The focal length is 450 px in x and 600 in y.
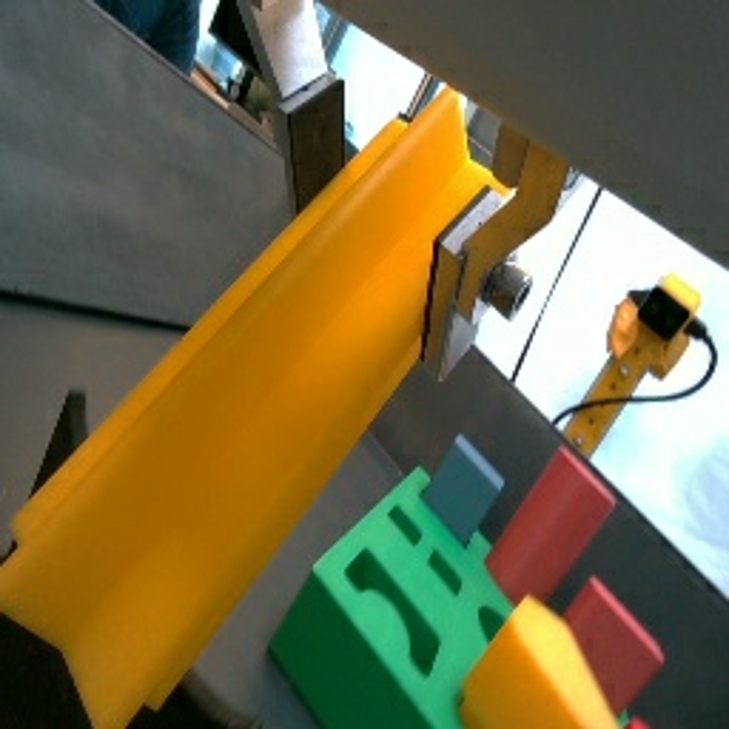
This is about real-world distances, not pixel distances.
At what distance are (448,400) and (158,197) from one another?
36.3 centimetres

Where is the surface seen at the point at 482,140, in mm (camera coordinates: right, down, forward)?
(900, -1194, 3148)

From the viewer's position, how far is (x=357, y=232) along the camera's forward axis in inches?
4.54

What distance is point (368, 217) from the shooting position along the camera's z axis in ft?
0.38

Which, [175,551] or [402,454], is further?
[402,454]

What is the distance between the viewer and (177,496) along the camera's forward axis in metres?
0.10

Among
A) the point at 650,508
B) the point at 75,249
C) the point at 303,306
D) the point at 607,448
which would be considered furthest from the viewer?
the point at 607,448

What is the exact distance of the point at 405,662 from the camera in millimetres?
235

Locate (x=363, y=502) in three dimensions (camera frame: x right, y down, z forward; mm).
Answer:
(7, 103, 440)

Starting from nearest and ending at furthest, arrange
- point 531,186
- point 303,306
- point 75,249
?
point 531,186, point 303,306, point 75,249

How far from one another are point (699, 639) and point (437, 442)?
291mm

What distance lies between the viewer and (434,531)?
1.209ft

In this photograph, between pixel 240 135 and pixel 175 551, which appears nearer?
pixel 175 551

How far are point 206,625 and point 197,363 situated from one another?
1.85 inches

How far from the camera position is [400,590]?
0.28 metres

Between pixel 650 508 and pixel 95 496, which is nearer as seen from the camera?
pixel 95 496

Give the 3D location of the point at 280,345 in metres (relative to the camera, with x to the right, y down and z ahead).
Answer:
(-0.018, -0.003, 0.107)

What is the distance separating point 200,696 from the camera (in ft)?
0.46

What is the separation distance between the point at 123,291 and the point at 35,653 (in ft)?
1.10

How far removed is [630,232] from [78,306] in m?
0.75

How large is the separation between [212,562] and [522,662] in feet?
0.58

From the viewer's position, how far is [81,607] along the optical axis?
92 millimetres

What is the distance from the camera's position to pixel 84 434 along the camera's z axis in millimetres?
175
